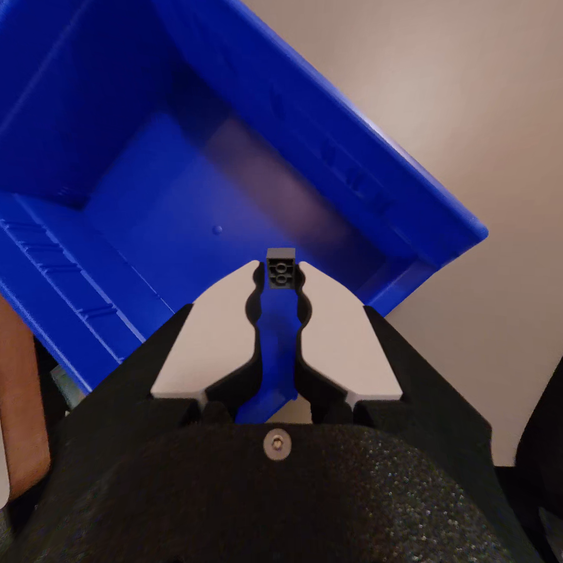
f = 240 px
the empty blue bin @ (170, 188) camera range - 9.3 in.
pixel (199, 201) range from camera - 9.2 in.
pixel (386, 93) observed depth - 7.9 in.
more distant: pixel (339, 257) or the small dark grey brick @ (280, 268) - Pixel (339, 257).
closer to camera (pixel (474, 499) vs pixel (452, 339)) - Pixel (474, 499).
range to pixel (493, 113) - 7.4 in.
